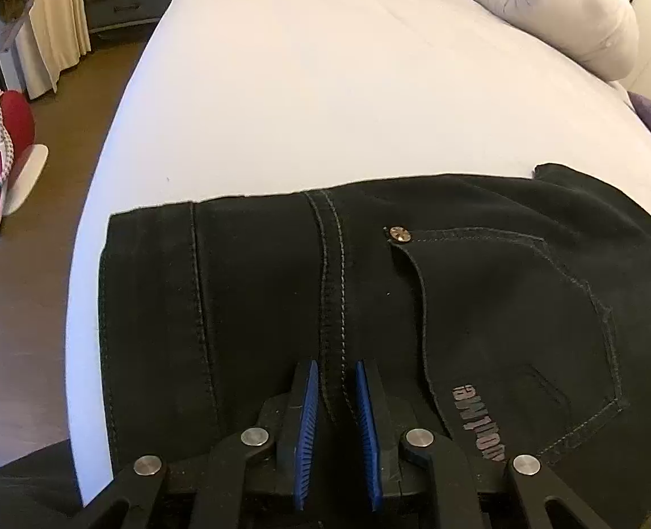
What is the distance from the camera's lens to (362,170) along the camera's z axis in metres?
0.20

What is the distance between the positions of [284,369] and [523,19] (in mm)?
1020

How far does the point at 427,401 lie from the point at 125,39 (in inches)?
72.41

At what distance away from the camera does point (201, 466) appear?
0.07 meters

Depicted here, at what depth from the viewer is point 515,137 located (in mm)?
275

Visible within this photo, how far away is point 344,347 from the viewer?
0.408 feet

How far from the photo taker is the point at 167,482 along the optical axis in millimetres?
61

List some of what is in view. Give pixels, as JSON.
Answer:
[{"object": "white bed", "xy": [318, 103]}]

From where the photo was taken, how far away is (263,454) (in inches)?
2.79

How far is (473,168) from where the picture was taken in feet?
0.74

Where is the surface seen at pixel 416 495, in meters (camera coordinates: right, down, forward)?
(0.019, 0.048, 0.061)

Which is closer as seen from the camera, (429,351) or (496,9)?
(429,351)

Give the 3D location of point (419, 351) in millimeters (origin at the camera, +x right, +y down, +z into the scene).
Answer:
(37, 34, 132)

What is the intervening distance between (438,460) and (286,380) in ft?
0.20

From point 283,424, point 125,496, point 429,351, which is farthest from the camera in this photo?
point 429,351

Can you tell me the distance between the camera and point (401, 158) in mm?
214

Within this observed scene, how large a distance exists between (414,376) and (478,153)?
188 mm
